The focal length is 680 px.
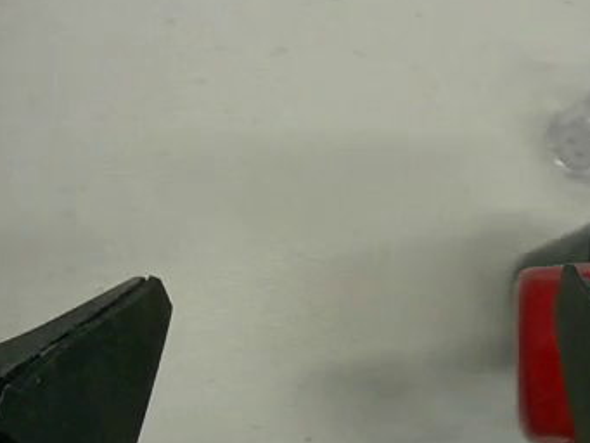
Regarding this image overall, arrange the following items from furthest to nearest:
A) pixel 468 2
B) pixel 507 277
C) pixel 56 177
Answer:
pixel 468 2 > pixel 507 277 > pixel 56 177

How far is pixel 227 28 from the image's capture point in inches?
18.04

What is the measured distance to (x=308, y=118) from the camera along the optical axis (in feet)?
1.51

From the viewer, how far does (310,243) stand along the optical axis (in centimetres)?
43.3

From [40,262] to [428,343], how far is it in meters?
0.24

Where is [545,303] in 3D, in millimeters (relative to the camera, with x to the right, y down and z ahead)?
(110, 36, 284)

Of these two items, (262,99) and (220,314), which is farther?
(262,99)

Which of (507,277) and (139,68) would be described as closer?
(139,68)

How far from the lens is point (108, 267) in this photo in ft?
1.27

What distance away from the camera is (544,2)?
0.58 meters

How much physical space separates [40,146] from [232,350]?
155 millimetres

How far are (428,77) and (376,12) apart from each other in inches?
2.46

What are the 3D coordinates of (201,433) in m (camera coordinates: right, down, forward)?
(-0.050, 0.115, 0.376)

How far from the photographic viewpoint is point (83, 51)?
418 millimetres

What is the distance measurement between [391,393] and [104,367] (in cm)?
32.2

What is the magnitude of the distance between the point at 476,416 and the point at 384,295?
0.334 feet

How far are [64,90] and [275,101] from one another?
0.13 meters

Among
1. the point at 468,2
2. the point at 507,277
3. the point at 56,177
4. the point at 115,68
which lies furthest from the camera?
the point at 468,2

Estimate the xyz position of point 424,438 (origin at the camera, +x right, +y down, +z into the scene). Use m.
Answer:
(0.082, 0.137, 0.420)

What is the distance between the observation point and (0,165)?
1.254 feet

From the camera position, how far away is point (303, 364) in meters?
0.41

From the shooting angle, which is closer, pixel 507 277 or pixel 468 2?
pixel 507 277

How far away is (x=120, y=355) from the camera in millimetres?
131
